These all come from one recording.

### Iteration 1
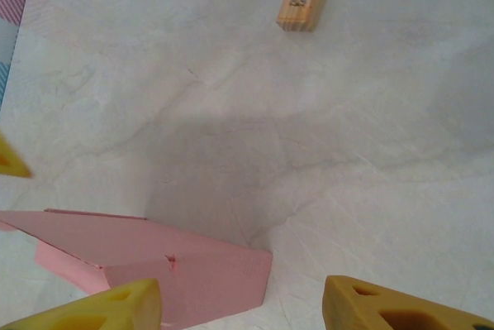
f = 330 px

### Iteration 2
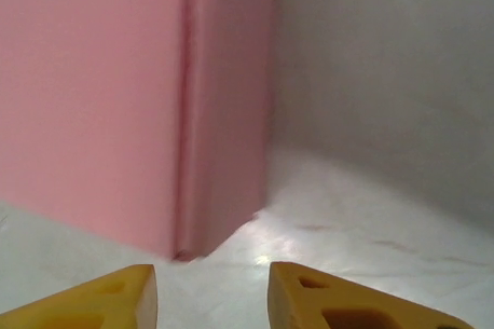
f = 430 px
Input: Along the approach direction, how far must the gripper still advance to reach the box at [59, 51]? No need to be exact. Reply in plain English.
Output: 45 millimetres along the approach axis.
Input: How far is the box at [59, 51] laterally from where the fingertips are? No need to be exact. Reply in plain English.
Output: 41 millimetres left.
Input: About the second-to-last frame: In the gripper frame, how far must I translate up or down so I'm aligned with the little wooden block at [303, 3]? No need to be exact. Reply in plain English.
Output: You need 80 millimetres up.
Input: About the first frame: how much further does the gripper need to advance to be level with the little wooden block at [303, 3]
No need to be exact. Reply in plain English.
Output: Approximately 213 millimetres.
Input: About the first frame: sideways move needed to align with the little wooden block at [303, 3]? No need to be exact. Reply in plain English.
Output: I'd say 50 millimetres right.
